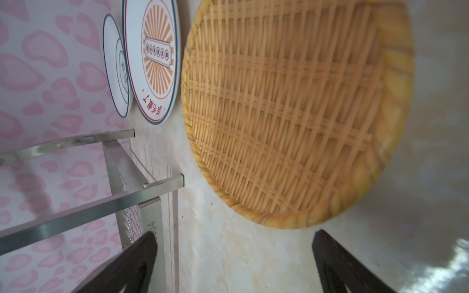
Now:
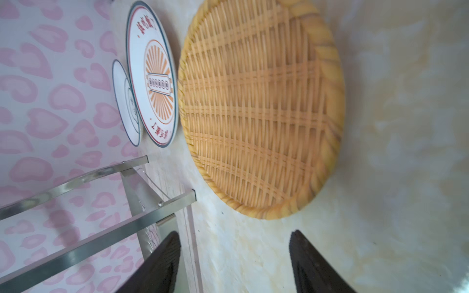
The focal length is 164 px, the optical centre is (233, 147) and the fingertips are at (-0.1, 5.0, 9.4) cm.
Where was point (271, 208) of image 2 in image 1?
[273, 216]
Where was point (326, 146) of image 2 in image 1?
[363, 171]
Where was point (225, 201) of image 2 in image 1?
[219, 195]
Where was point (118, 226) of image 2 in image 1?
[96, 204]
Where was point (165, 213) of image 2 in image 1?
[149, 196]
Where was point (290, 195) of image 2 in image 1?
[298, 209]
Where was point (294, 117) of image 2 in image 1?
[325, 126]
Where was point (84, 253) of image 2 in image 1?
[57, 228]
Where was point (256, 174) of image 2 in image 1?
[261, 175]
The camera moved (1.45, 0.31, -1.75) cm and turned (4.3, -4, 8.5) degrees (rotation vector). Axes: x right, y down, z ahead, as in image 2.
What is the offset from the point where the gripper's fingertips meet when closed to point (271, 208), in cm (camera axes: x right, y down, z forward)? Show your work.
Match in image 1: (273, 216)
Lens distortion: small
Corrected for the turn = (273, 216) rotated by (-4.3, 4, -8.5) degrees = (298, 225)
Shift in x = 298 - 271 = 27 px
Pixels from centre = 298 - 233 = 65 px
Depth = (focal length · move right - pixels from centre · move ahead) / shift = (164 · 1.45 - 65 · (-1.75)) / 27 = (237.8 - (-113.75)) / 27 = 351.55 / 27 = 13.0 cm
Right of the camera ≈ 3.0 cm
Down from the camera ≈ 4.6 cm
From the fingertips = (right, down, depth) - fingertips = (3.0, 4.6, 13.0) - (-0.1, 5.0, 9.4) = (3.1, -0.4, 3.6) cm
If I closed now, would that point be between the fingertips? no
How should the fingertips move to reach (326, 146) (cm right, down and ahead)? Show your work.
Match in image 1: (363, 171)
Lens distortion: small
Corrected for the turn = (363, 171) rotated by (-4.3, 4, -8.5) degrees = (387, 164)
Shift in x = 387 - 326 = 61 px
Pixels from centre = 387 - 233 = 154 px
Depth = (focal length · move right - pixels from centre · move ahead) / shift = (164 · 1.45 - 154 · (-1.75)) / 61 = (237.8 - (-269.5)) / 61 = 507.3 / 61 = 8.3 cm
Right of the camera = (x - centre x) · depth / focal length = (326 - 233) · 8.3 / 164 = 4.7 cm
Down from the camera = (y - centre y) · depth / focal length = (146 - 147) · 8.3 / 164 = -0.1 cm
From the fingertips = (right, down, depth) - fingertips = (4.7, -0.1, 8.3) - (-0.1, 5.0, 9.4) = (4.8, -5.1, -1.1) cm
If I closed now, would that point be between the fingertips? no
